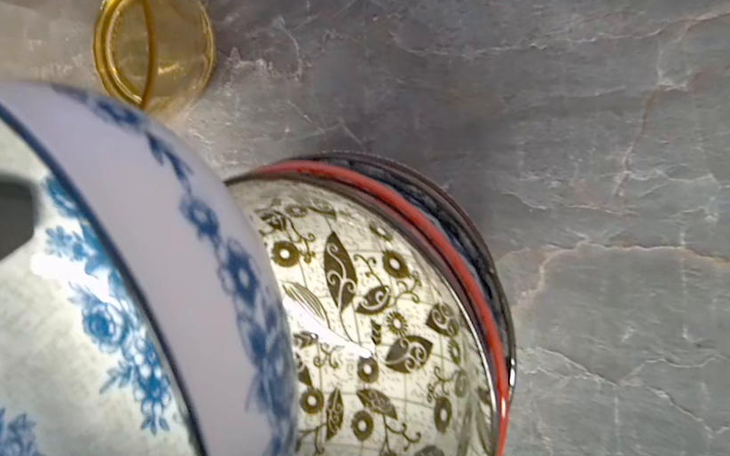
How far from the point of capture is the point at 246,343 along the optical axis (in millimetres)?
92

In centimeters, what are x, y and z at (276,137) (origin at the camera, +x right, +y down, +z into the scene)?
(-4.3, -4.1, 27.6)

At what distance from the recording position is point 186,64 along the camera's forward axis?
0.722ft

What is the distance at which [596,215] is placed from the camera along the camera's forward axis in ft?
0.895

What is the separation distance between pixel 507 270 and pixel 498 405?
0.381 ft

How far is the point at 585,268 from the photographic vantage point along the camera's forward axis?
27.9 centimetres

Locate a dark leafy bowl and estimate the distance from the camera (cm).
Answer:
(382,348), 20.4 cm

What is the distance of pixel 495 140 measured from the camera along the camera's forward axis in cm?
26.9

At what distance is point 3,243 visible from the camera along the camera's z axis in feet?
0.456

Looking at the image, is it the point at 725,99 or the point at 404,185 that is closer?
the point at 404,185

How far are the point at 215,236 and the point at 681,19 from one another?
22.5 cm

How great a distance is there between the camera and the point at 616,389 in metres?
0.291

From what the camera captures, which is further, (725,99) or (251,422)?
(725,99)

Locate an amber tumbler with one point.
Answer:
(83, 10)

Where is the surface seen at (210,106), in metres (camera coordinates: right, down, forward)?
(-0.075, -0.055, 0.276)

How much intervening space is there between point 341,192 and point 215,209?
80 mm

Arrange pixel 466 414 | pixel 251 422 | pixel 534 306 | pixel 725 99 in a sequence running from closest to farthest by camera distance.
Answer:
pixel 251 422
pixel 466 414
pixel 725 99
pixel 534 306

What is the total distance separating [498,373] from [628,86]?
141mm

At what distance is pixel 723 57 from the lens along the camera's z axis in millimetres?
254
